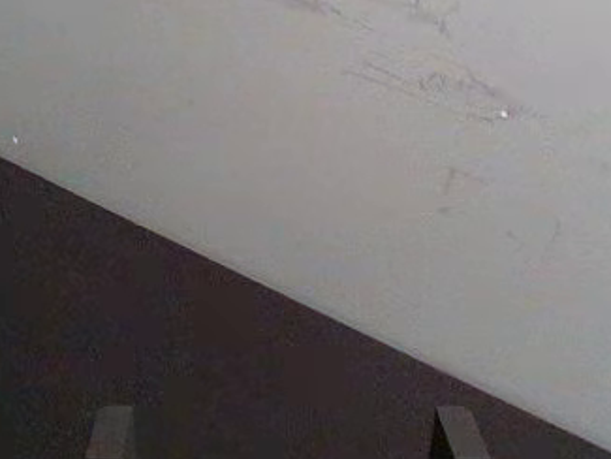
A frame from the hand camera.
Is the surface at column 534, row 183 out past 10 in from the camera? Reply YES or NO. YES
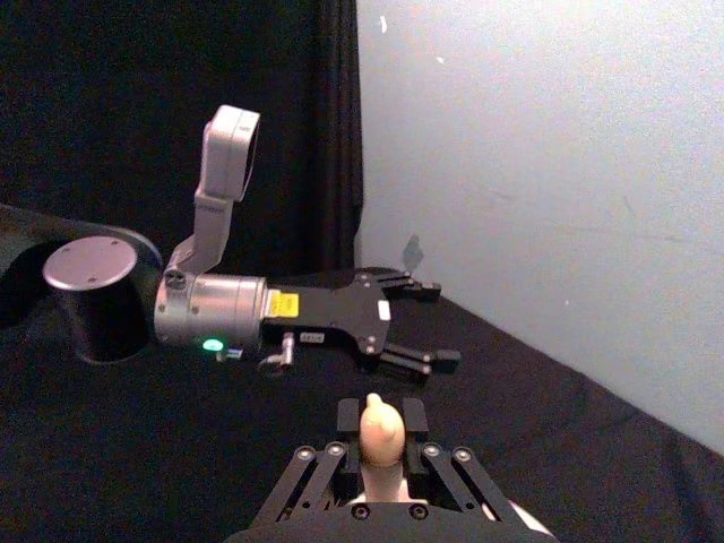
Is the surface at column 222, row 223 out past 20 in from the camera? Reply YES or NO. NO
